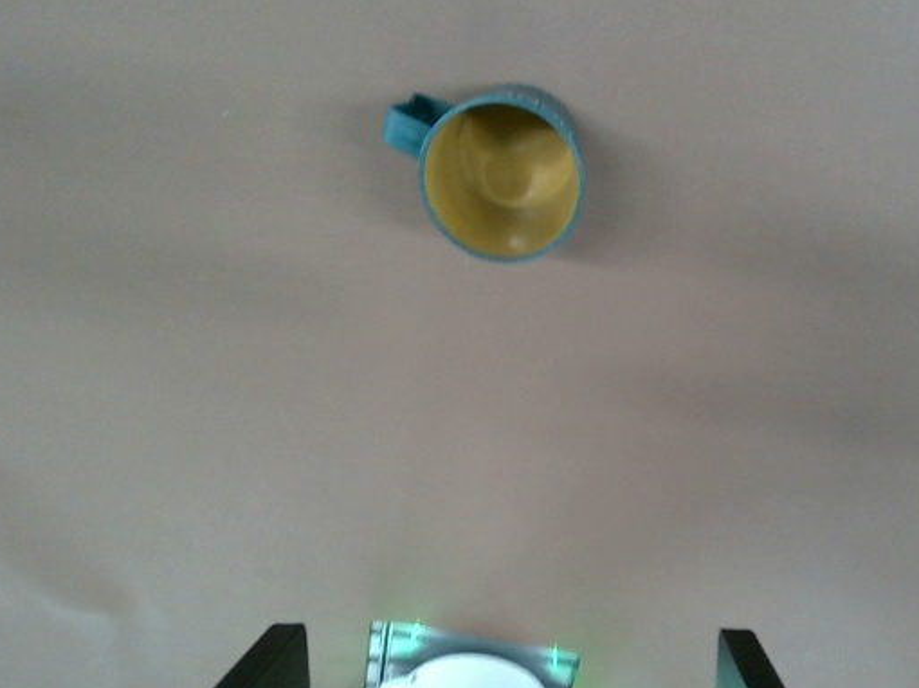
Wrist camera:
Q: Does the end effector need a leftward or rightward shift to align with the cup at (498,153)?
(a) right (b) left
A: b
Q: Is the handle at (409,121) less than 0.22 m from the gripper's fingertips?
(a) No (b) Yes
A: a
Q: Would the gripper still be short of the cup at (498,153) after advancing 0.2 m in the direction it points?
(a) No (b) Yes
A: b
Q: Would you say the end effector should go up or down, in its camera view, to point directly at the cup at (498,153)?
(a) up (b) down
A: a
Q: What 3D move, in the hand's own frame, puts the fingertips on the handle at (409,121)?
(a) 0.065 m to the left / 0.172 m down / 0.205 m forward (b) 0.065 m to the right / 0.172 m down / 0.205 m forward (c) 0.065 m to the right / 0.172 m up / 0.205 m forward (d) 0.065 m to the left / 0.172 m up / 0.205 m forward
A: d
